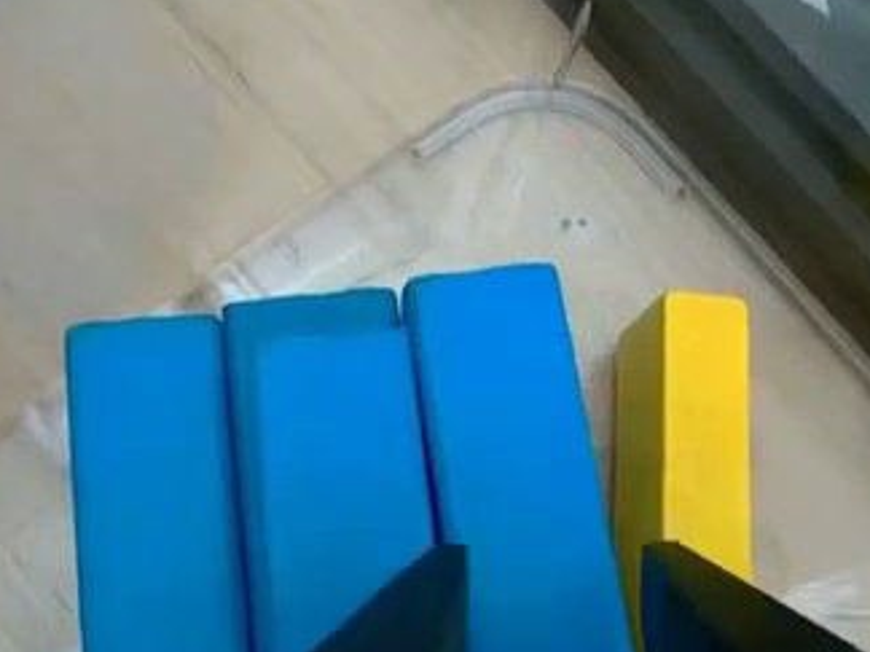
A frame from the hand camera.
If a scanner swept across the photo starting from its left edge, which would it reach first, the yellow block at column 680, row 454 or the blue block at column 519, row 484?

The blue block

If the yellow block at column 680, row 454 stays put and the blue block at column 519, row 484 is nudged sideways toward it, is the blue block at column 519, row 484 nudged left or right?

Right

